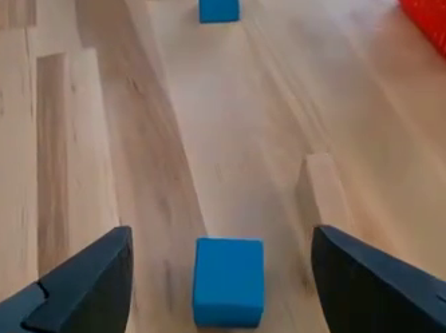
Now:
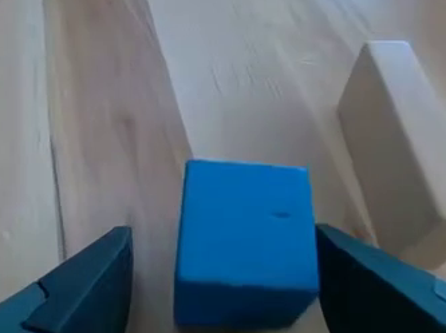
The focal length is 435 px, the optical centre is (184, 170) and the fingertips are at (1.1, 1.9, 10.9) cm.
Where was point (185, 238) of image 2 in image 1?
[196, 280]
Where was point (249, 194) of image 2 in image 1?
[230, 258]
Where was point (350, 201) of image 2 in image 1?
[299, 253]
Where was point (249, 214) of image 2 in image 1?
[230, 268]
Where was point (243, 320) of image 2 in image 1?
[229, 324]
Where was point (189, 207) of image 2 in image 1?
[199, 261]
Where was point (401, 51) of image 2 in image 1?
[324, 161]
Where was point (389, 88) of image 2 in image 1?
[314, 188]
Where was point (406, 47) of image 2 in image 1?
[328, 158]
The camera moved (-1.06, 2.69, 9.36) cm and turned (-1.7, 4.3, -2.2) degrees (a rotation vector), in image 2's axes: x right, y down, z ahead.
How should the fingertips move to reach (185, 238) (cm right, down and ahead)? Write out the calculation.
Match in image 1: (196, 280)
Lens distortion: small
With the camera's turn undone = (196, 280) rotated by (1.7, -4.3, 2.2) degrees = (159, 266)
Shift in y = 266 - 238 = 28 px
Pixels from centre = 266 - 170 = 96 px
Depth = (focal length · move down - pixels from centre · move ahead) / shift = (435 · 2.69 - 96 · 9.36) / 28 = (1170.15 - 898.56) / 28 = 271.59 / 28 = 9.7 cm
Right of the camera = (x - centre x) · depth / focal length = (185 - 184) · 9.7 / 435 = 0.0 cm
Down from the camera = (y - centre y) · depth / focal length = (238 - 170) · 9.7 / 435 = 1.5 cm
Offset = (right, down, depth) - fingertips = (0.0, 1.5, 9.7) - (1.1, 1.9, 10.9) = (-1.1, -0.4, -1.2) cm
Would closing now pinch that exact spot? yes
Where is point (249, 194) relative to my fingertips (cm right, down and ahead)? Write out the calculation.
Match in image 1: (230, 258)
Lens distortion: small
With the camera's turn undone = (230, 258) rotated by (1.7, -4.3, 2.2) degrees = (194, 245)
Shift in x = 194 - 249 = -55 px
Pixels from centre = 194 - 184 = 10 px
Depth = (focal length · move right - pixels from centre · move ahead) / shift = (435 · (-1.06) - 10 · 9.36) / (-55) = (-461.1 - 93.6) / (-55) = -554.7 / (-55) = 10.1 cm
Right of the camera = (x - centre x) · depth / focal length = (249 - 184) · 10.1 / 435 = 1.5 cm
Down from the camera = (y - centre y) · depth / focal length = (194 - 170) · 10.1 / 435 = 0.6 cm
Offset = (right, down, depth) - fingertips = (1.5, 0.6, 10.1) - (1.1, 1.9, 10.9) = (0.4, -1.3, -0.8) cm
Would closing now pinch that exact spot? maybe
